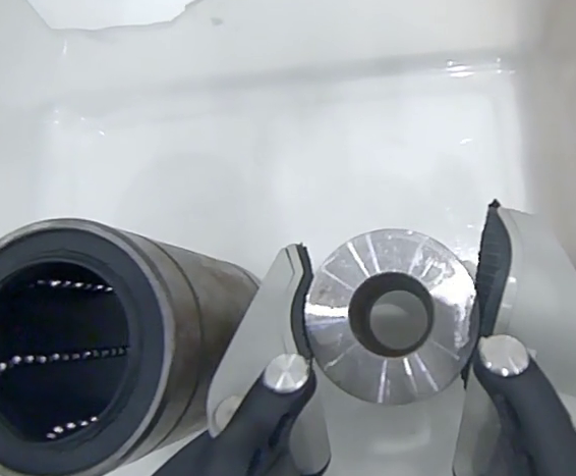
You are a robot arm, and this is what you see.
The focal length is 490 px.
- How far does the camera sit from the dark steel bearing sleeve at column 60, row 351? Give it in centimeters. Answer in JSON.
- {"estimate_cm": 12.4}
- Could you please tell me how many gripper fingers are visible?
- Two gripper fingers are visible.
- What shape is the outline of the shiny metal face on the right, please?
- Its outline is round.
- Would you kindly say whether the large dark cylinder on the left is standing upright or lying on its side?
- It is lying on its side.
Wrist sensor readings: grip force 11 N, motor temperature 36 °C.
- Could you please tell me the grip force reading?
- 11 N
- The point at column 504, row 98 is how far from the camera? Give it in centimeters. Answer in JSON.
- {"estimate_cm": 15.4}
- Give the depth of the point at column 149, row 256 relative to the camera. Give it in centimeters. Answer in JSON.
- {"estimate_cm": 10.3}
